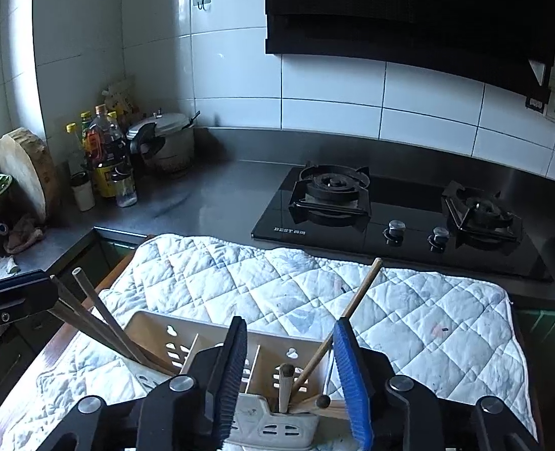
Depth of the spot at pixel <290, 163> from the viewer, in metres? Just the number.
1.060
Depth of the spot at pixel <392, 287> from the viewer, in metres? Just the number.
0.503
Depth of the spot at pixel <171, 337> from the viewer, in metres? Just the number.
0.294
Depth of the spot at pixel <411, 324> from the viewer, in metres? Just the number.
0.438
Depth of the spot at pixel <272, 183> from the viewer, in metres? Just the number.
0.926
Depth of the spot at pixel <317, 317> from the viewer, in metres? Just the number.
0.456
